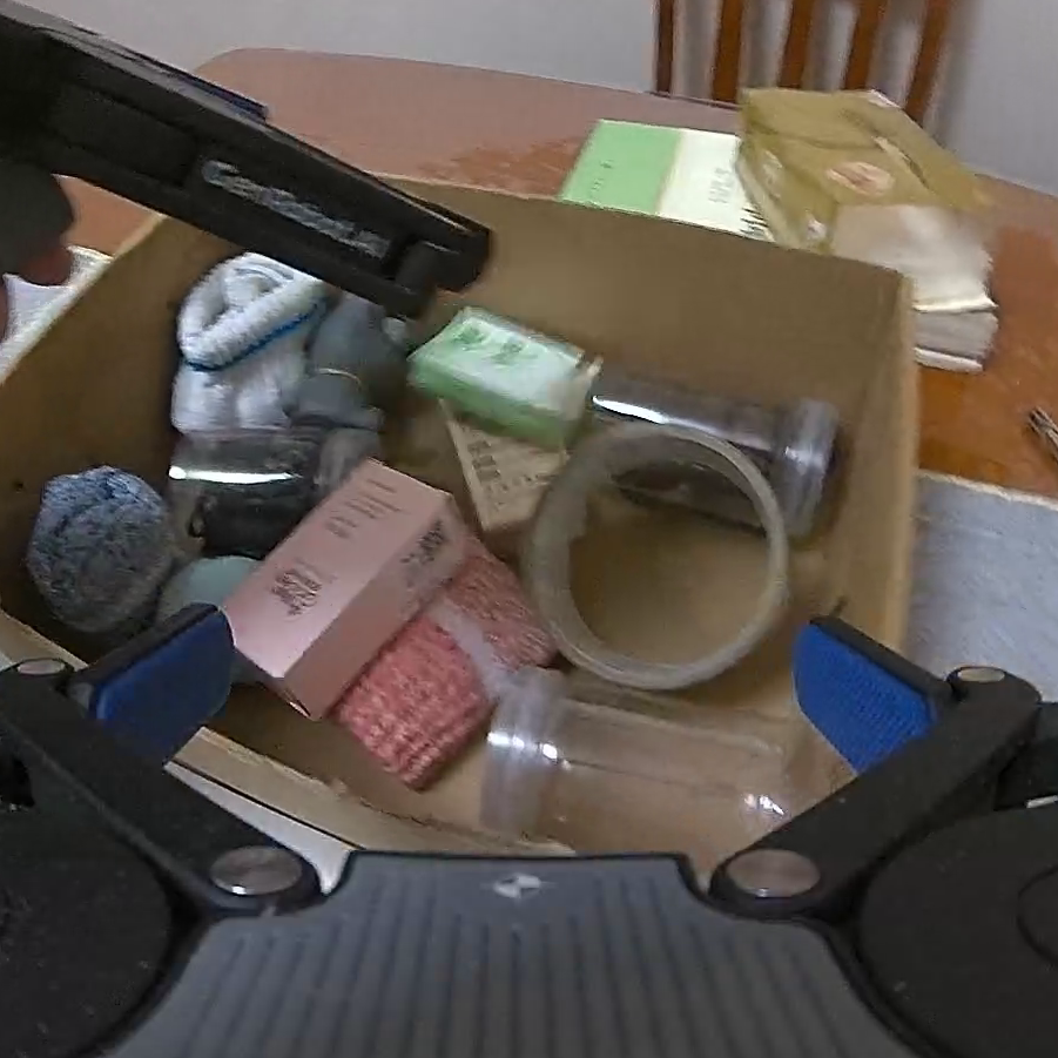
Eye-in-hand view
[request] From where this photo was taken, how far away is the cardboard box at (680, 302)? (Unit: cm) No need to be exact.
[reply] About 33 centimeters from the camera.
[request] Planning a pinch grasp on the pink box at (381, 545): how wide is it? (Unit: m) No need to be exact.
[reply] Looks like 0.05 meters.
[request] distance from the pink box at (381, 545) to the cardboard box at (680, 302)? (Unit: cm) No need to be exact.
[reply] It comes to 15 centimeters.
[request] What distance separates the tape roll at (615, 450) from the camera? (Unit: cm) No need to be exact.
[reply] Somewhere near 28 centimeters.
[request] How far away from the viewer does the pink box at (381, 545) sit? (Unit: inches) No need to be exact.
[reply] About 11 inches.
